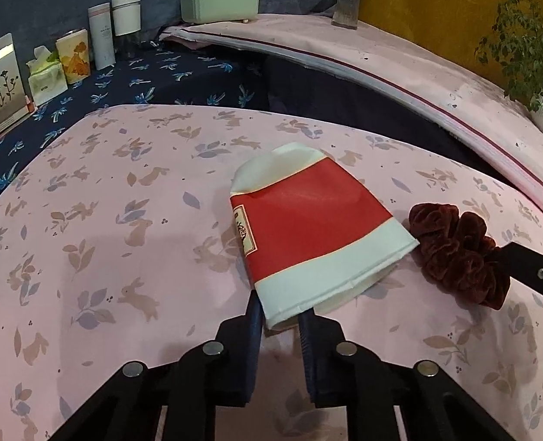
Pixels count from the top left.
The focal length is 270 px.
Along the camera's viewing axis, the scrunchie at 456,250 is 134 mm out.
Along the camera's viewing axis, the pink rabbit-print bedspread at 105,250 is 149 mm out.
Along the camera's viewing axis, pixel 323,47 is 359 mm out.
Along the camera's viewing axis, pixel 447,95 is 273 mm out.
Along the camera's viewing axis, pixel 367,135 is 250 mm out.
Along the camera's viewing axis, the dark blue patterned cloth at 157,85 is 403 mm out.
